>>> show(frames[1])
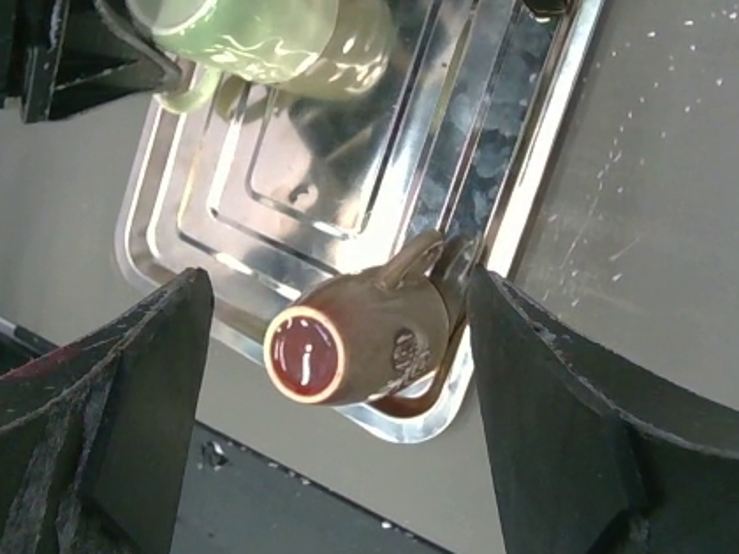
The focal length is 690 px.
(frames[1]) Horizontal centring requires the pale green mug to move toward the right.
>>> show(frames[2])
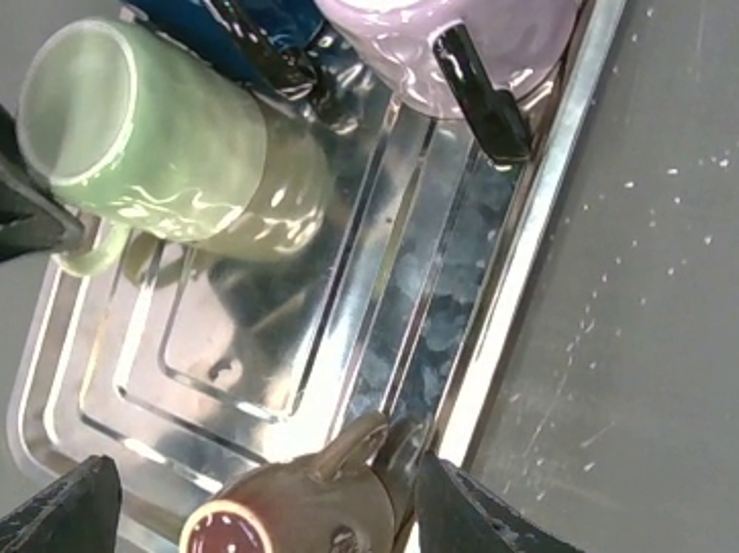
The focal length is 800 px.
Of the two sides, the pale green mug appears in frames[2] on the left.
